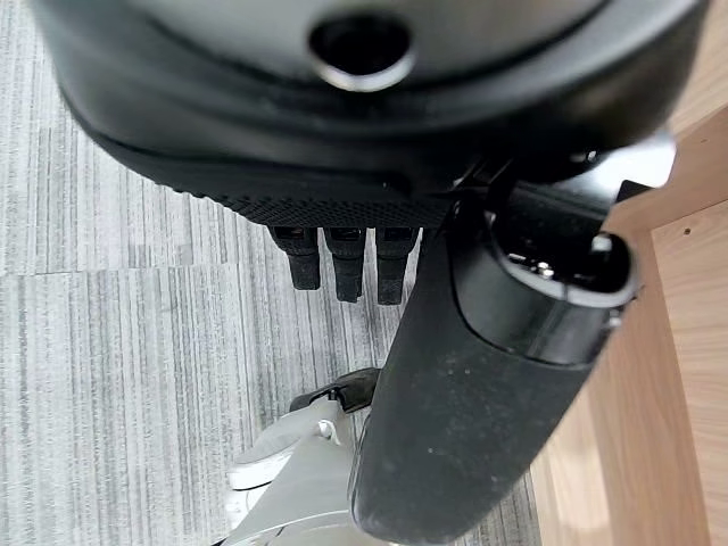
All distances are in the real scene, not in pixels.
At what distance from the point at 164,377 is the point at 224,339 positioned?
10.8 centimetres

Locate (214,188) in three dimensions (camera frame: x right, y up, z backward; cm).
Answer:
(-3.1, 1.9, -6.6)

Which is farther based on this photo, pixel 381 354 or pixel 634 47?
pixel 381 354

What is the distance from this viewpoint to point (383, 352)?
26.39 inches

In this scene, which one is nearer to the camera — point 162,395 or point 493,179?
point 493,179

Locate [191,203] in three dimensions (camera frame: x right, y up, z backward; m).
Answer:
(-0.344, 0.152, -0.638)

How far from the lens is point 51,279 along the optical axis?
568 millimetres

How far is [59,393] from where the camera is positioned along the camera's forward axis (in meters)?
0.543

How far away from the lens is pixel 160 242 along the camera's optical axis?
61.5cm

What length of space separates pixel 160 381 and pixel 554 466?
702 millimetres

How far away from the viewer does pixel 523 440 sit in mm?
61

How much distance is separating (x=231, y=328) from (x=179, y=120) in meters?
0.620

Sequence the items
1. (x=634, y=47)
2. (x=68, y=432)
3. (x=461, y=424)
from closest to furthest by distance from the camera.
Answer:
1. (x=634, y=47)
2. (x=461, y=424)
3. (x=68, y=432)

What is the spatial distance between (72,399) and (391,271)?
0.649 meters

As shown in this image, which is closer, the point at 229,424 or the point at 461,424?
the point at 461,424

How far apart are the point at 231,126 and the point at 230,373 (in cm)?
62.6

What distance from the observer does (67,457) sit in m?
0.531

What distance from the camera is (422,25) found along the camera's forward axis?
40 millimetres

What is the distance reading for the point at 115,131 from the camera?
55mm

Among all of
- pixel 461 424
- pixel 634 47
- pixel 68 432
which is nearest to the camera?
pixel 634 47

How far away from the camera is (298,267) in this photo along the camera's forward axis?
17.2cm

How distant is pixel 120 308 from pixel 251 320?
0.209 metres

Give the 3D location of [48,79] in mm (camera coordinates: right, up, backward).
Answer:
(-602, 376, -622)
